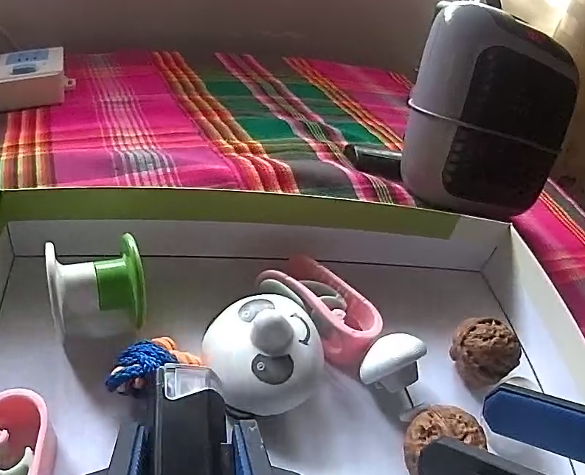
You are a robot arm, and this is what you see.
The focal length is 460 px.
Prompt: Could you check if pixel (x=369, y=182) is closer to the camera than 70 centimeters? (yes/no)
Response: yes

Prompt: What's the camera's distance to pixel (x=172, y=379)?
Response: 11.4 centimeters

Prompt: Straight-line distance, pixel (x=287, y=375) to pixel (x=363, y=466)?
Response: 4.3 centimeters

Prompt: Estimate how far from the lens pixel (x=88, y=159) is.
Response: 23.3 centimeters

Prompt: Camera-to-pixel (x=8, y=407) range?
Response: 10.1 centimeters

